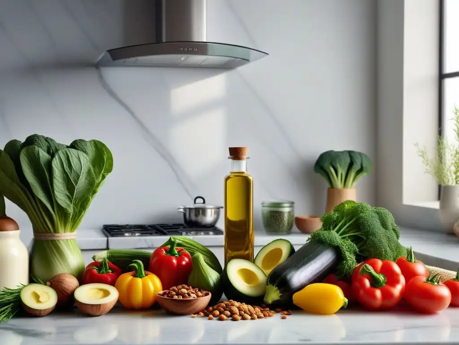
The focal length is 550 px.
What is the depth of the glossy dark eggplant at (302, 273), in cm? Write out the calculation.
Edge pixels: (263, 301), (334, 247)
Real size ≈ 19.5 cm
Apparent size = √((334 - 263)² + (301 - 247)²) = 89 px
Distance from the camera = focal length · real size / apparent size = 550 · 19.5 / 89 = 120.5 cm
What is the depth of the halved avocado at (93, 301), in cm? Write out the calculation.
Edge pixels: (74, 297), (118, 297)
Real size ≈ 9.3 cm
Apparent size = 118 - 74 = 44 px
Distance from the camera = focal length · real size / apparent size = 550 · 9.3 / 44 = 116.2 cm
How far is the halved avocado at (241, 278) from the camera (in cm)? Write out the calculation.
Edge pixels: (221, 281), (266, 281)
Real size ≈ 10.0 cm
Apparent size = 266 - 221 = 45 px
Distance from the camera = focal length · real size / apparent size = 550 · 10.0 / 45 = 122.2 cm
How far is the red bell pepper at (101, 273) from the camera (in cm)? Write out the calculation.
Edge pixels: (83, 273), (121, 273)
Real size ≈ 8.4 cm
Apparent size = 121 - 83 = 38 px
Distance from the camera = focal length · real size / apparent size = 550 · 8.4 / 38 = 121.6 cm
